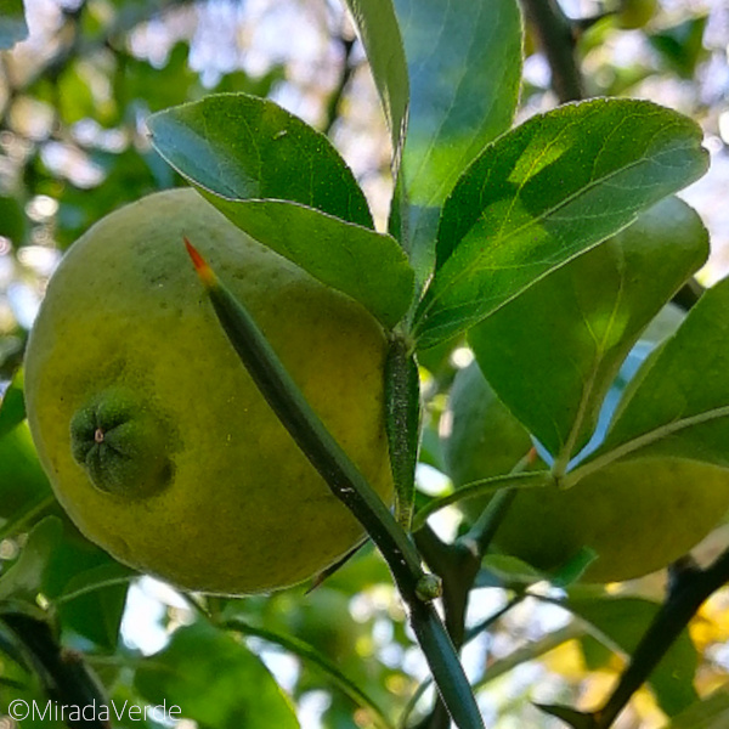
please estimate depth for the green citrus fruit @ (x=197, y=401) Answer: 6.6 inches.
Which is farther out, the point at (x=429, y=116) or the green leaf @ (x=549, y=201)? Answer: The point at (x=429, y=116).
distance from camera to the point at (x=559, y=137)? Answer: 6.4 inches.
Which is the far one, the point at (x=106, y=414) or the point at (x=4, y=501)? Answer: The point at (x=4, y=501).
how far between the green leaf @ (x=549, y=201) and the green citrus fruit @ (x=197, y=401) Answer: 1.6 inches.
